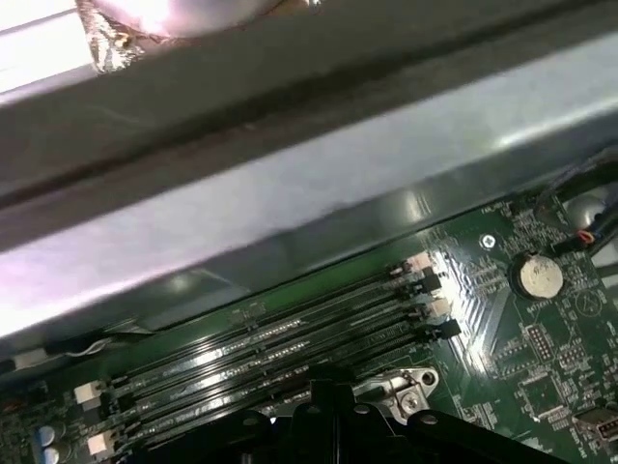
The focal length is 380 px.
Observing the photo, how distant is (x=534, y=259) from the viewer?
178 millimetres

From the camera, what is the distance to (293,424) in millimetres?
106

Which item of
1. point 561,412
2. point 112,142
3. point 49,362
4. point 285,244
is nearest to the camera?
point 112,142

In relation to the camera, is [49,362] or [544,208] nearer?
[49,362]

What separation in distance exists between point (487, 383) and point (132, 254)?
0.601ft

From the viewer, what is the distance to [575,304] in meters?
0.180

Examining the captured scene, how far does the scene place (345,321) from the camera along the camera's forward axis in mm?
176

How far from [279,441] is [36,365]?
10.3 cm

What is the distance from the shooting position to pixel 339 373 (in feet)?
0.522

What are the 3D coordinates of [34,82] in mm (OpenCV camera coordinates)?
(-163, -91, 224)

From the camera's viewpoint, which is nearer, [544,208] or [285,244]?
[285,244]

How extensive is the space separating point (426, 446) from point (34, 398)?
171 millimetres

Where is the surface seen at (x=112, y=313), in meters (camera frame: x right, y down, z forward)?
(-0.068, 0.027, 0.132)

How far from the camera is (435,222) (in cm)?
18.6

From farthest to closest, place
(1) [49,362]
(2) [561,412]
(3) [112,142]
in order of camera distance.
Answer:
1. (2) [561,412]
2. (1) [49,362]
3. (3) [112,142]

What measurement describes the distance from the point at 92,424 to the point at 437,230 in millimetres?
173

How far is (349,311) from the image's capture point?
0.580 ft

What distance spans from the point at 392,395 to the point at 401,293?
4.5cm

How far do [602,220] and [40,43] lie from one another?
1.101 feet

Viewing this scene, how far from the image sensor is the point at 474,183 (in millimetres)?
128

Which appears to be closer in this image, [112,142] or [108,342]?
[112,142]

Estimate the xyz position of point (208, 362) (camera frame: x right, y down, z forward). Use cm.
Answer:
(-4.6, 5.7, 17.3)

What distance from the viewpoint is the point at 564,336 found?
0.177m
